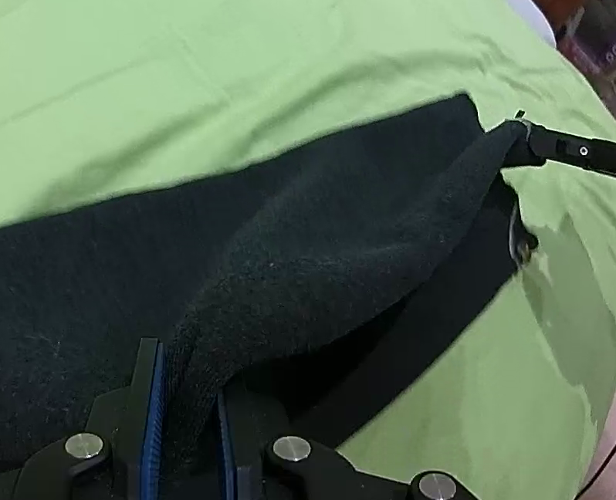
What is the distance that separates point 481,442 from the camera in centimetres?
26.7

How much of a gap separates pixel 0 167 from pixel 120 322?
0.311ft

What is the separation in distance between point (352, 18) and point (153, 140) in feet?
0.77

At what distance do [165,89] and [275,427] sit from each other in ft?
0.68

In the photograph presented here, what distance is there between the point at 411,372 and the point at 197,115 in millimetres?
181

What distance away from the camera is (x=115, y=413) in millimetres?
80

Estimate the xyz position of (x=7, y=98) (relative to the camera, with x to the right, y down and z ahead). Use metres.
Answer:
(-0.143, -0.075, 0.190)

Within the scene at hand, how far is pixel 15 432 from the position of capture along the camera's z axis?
0.13 m

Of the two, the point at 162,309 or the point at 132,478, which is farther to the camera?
the point at 162,309

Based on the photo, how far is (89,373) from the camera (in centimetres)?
15.5

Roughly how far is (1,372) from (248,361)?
102mm

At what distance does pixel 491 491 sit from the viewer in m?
0.26

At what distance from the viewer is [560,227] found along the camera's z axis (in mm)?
400

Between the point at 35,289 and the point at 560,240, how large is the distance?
40.9 cm

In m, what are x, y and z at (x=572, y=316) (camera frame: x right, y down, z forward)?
(0.234, 0.058, 0.367)

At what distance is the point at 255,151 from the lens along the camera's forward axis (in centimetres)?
25.5

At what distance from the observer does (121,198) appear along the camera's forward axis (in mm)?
200

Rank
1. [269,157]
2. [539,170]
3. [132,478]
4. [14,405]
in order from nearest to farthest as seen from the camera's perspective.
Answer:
1. [132,478]
2. [14,405]
3. [269,157]
4. [539,170]

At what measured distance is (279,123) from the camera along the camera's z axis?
0.27 metres

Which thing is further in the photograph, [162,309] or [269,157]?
[269,157]

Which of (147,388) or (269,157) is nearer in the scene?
(147,388)

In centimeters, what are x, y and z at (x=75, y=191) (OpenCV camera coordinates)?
(-10.5, -2.7, 19.7)

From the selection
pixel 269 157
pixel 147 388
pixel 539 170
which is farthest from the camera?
pixel 539 170
